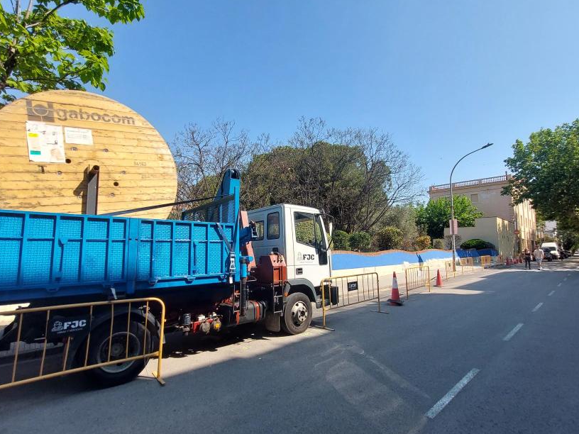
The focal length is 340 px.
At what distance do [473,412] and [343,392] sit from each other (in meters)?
1.40

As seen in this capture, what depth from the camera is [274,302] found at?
646 cm

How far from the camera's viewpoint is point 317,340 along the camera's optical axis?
6610 millimetres

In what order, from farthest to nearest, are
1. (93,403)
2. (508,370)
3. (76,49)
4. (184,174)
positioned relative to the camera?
(184,174) > (76,49) > (508,370) > (93,403)

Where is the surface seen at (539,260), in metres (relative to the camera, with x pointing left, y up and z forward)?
(-20.73, -3.62, 28.01)

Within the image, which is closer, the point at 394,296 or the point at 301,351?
the point at 301,351

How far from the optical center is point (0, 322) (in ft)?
23.8

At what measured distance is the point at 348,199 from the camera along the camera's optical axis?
2212 cm

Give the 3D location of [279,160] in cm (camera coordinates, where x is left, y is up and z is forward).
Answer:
(57, 331, 1977)

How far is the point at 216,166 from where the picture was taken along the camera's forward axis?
51.4ft

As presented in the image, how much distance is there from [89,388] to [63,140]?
11.0 ft

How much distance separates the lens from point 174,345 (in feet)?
20.9

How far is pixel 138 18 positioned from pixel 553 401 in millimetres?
9576

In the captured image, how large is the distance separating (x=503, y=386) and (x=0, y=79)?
10306 mm

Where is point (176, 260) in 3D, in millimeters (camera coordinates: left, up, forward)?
(1687, -651, 4996)

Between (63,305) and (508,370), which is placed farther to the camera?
(508,370)

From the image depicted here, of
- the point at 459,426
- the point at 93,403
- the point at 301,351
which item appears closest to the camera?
the point at 459,426

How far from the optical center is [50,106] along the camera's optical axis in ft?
14.9

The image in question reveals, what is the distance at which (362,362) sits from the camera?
5216mm

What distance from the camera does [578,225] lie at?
116 ft

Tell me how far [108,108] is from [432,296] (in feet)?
39.5

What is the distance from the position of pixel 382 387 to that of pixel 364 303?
7.26 m

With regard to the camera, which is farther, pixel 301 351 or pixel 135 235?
pixel 301 351
